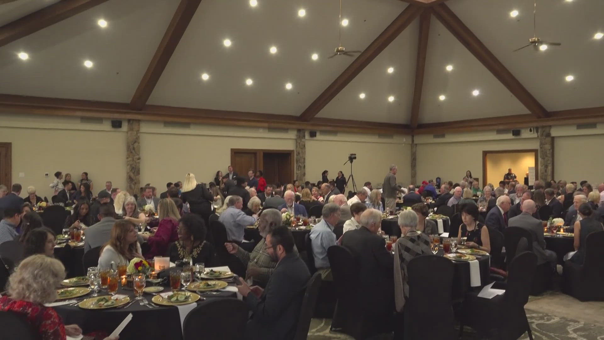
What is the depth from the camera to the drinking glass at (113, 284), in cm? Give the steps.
Edge pixels: (115, 272), (111, 295)
Physical span across the view ≈ 15.7 cm
Span in the image = sqrt((115 - 111)^2 + (295 - 272)^2) = 23 px
Focal length ≈ 460 px
Distance = focal length * physical span / span in the image = 460 * 15.7 / 23 = 314.0 cm
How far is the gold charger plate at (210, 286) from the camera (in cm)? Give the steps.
Edge pixels: (187, 287), (227, 285)
Physical span across the view ≈ 28.6 cm
Span in the image = sqrt((227 - 187)^2 + (287 - 285)^2) = 40 px
Distance = focal length * physical span / span in the image = 460 * 28.6 / 40 = 328.9 cm
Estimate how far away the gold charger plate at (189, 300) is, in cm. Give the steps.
Edge pixels: (151, 299), (199, 298)
Physical span across the view ≈ 30.9 cm
Span in the image = sqrt((199 - 151)^2 + (299 - 298)^2) = 48 px
Distance = focal length * physical span / span in the image = 460 * 30.9 / 48 = 296.1 cm
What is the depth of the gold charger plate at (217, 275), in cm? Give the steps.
Edge pixels: (202, 274), (234, 274)
Physical span across the view ≈ 25.1 cm
Span in the image = 234 - 202 = 32 px
Distance = focal length * physical span / span in the image = 460 * 25.1 / 32 = 360.8 cm
